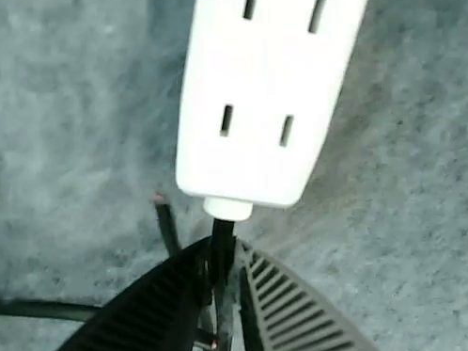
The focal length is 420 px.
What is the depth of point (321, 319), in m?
0.089
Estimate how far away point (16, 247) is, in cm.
12.7
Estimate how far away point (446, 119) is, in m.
0.126
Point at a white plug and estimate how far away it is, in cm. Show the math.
Location: (276, 24)
Edges: (184, 75), (336, 98)
Span in pixels = √((336 - 184)² + (98 - 75)²) = 154 px
Physical span ≈ 3.2 cm
Depth = focal length · physical span / span in pixels = 420 · 3.2 / 154 = 8.7 cm
